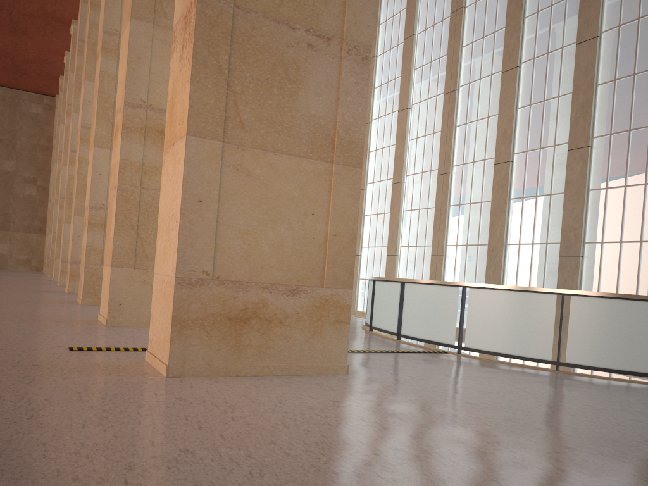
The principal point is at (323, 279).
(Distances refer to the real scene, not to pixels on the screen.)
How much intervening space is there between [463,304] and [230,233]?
720cm

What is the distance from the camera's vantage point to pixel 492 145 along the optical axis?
21.7 meters

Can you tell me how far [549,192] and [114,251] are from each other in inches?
558

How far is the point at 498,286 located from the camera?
1291 cm

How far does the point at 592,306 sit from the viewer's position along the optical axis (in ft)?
38.5

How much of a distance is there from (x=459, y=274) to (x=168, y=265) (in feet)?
53.7

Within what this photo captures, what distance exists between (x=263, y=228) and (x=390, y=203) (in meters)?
19.4

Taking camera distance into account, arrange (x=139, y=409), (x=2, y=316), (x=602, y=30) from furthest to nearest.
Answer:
1. (x=602, y=30)
2. (x=2, y=316)
3. (x=139, y=409)

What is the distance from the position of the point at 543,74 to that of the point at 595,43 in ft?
6.99

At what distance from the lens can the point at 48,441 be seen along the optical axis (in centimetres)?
489

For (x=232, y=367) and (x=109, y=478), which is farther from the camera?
(x=232, y=367)

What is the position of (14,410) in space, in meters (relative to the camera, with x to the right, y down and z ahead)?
(-3.19, 1.35, 5.77)

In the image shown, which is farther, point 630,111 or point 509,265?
point 509,265

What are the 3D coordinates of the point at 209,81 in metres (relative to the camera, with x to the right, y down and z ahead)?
(-1.68, -2.91, 8.24)

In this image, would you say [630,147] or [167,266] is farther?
[630,147]

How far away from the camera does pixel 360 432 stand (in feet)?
19.6

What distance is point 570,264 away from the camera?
18099 mm

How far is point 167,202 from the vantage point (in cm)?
888

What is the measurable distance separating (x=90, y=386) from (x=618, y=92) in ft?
56.5

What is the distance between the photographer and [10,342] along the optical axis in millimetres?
10184

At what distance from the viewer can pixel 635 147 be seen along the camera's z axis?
54.4ft

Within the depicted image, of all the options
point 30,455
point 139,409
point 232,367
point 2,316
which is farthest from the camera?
point 2,316

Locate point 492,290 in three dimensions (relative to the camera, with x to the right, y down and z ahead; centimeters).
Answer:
(393, 26, 1309)
